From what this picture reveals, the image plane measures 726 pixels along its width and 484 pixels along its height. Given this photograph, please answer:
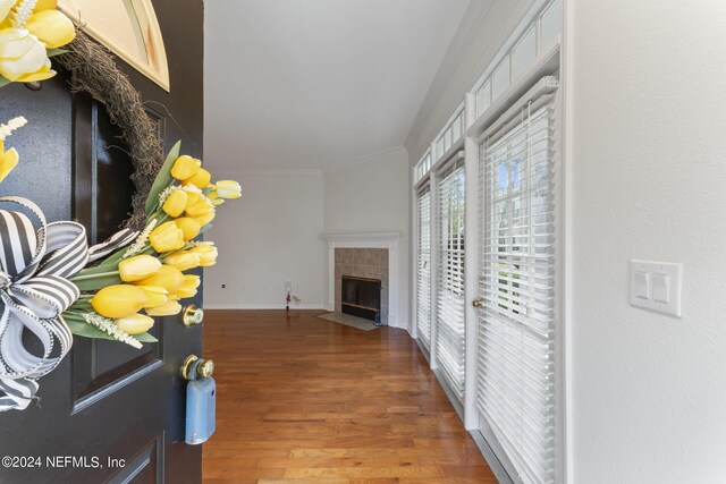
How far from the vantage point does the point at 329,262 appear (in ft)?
18.1

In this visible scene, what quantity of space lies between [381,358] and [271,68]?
2.90 m

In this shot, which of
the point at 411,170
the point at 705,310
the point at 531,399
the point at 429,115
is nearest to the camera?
the point at 705,310

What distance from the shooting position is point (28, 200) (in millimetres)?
414

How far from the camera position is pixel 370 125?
3551 millimetres

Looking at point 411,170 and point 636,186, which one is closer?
point 636,186

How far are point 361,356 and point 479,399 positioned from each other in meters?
1.63

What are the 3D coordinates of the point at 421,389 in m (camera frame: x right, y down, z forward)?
(0.50, 1.25, 2.57)

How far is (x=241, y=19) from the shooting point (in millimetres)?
1842

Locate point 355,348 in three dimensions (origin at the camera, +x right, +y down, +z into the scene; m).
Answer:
(-0.09, 1.26, 3.56)

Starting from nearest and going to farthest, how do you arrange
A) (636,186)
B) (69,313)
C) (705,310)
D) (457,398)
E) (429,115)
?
1. (69,313)
2. (705,310)
3. (636,186)
4. (457,398)
5. (429,115)

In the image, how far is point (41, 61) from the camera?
12.6 inches

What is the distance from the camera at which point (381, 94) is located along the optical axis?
9.19 feet

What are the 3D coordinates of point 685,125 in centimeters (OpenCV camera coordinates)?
(74, -27, 69)

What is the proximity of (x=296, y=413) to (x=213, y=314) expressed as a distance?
3733 mm

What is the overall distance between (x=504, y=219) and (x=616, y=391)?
34.9 inches

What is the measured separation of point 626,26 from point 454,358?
217cm

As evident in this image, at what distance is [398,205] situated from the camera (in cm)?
445

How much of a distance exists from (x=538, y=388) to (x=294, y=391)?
195cm

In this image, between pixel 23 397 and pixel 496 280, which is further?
pixel 496 280

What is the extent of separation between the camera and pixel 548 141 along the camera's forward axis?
3.91ft

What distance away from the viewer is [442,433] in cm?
198
